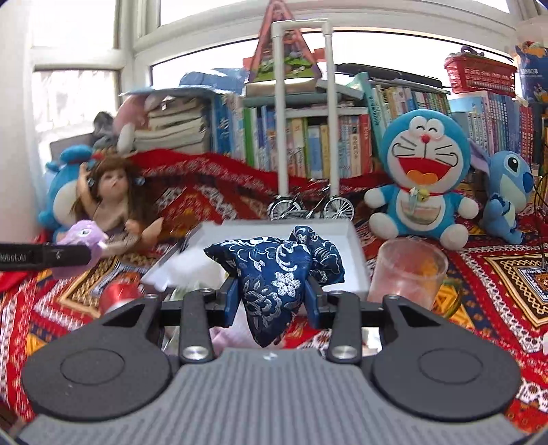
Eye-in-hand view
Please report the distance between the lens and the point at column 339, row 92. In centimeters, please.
48.5 centimeters.
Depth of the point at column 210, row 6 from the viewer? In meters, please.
0.629 meters.
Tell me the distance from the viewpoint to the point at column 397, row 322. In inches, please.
2.6 inches.
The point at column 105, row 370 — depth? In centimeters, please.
4.2 centimeters.
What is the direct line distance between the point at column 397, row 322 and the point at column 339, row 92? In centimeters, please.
52.6 centimeters.
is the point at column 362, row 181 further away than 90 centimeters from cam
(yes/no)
No.
